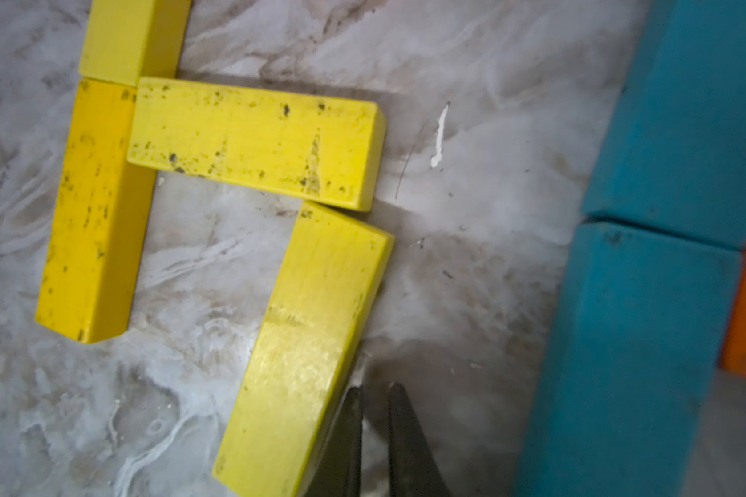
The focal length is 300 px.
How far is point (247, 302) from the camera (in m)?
0.111
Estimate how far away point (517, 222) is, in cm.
9.0
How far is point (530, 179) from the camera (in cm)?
8.9
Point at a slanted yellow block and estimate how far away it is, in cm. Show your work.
Pixel: (105, 187)
Edges: (78, 340), (124, 85)
Size in pixels = √((124 − 78)² + (340 − 85)²) = 259 px
True size ≈ 8.9 cm
Depth = focal length × true size / size in pixels = 300 × 8.9 / 259 = 10.3 cm
